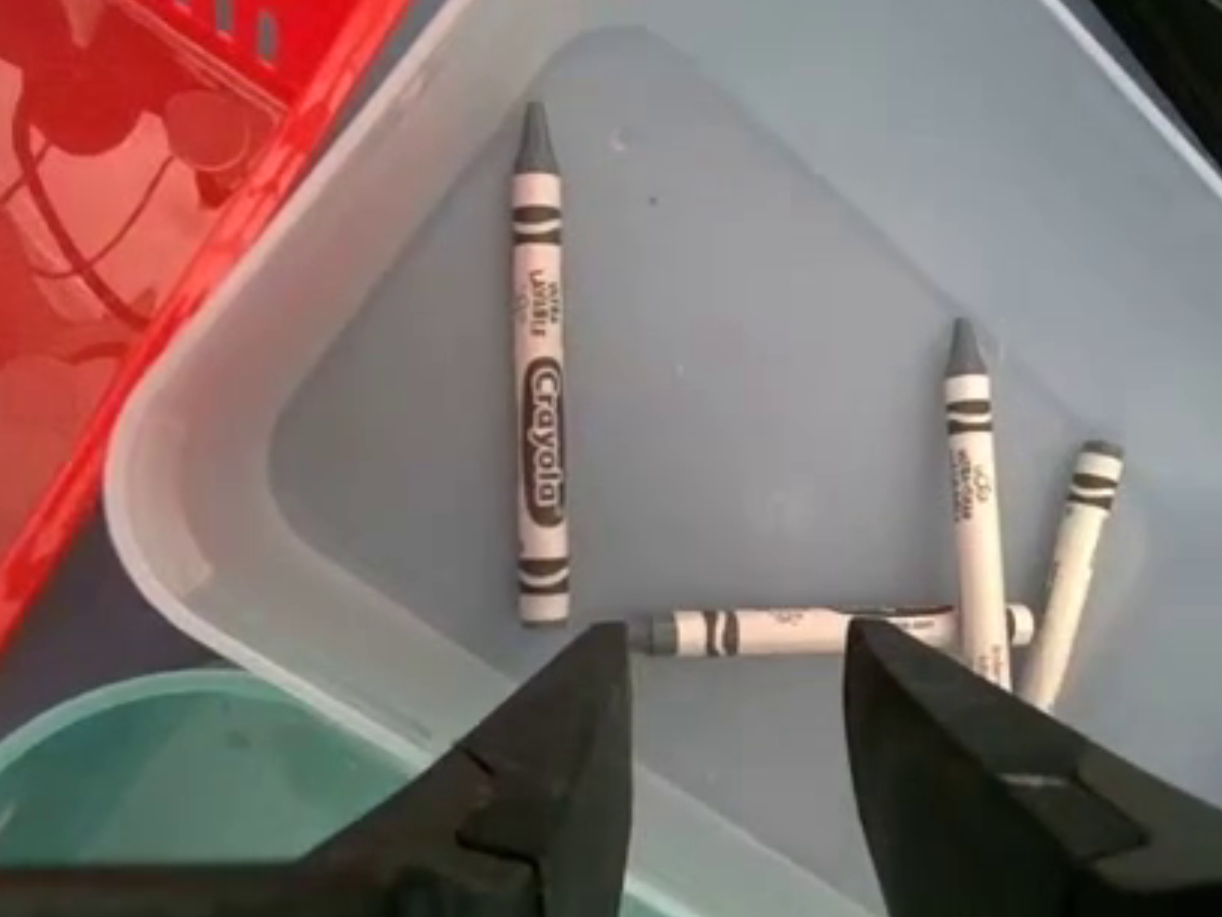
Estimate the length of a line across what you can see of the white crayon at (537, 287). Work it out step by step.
Real size ≈ 8.9 cm
Edge pixels: (534, 103), (544, 624)
Size in the image = √((544 - 534)² + (624 - 103)²) = 521 px
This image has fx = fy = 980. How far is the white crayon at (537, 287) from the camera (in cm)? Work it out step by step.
Distance = focal length · real size / size in the image = 980 · 8.9 / 521 = 16.7 cm
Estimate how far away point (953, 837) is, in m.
0.077
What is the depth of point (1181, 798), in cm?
6.6
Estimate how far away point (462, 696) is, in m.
0.167
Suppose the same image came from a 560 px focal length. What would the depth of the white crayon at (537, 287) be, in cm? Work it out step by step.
Distance = focal length · real size / size in the image = 560 · 8.9 / 521 = 9.6 cm
